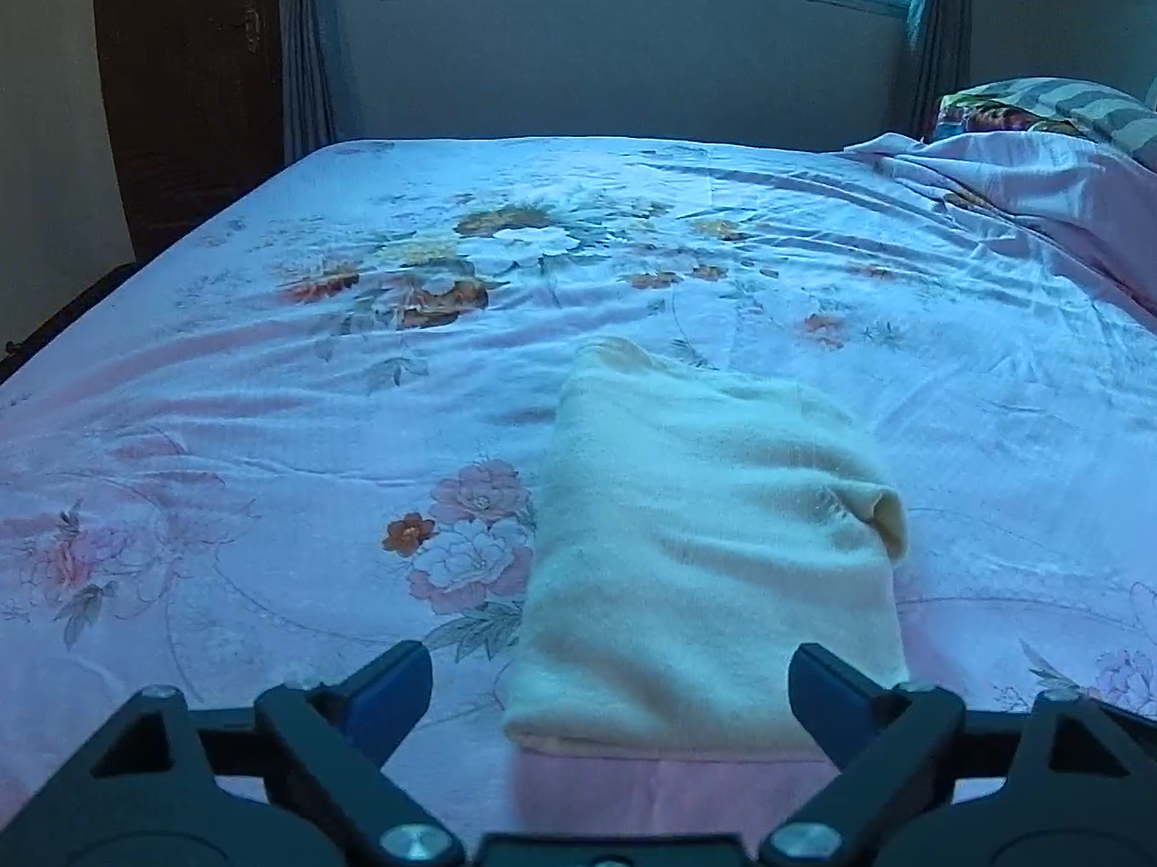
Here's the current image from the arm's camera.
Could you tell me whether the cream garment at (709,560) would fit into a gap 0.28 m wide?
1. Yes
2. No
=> 1
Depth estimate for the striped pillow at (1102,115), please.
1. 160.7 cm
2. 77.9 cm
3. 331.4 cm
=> 2
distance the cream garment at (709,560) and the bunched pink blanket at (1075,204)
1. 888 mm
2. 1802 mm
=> 1
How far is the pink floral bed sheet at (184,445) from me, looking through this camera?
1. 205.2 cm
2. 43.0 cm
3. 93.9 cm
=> 2
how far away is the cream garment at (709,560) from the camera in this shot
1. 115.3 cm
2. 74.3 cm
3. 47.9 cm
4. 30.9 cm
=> 4
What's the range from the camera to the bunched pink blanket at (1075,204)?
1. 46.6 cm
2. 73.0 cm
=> 2
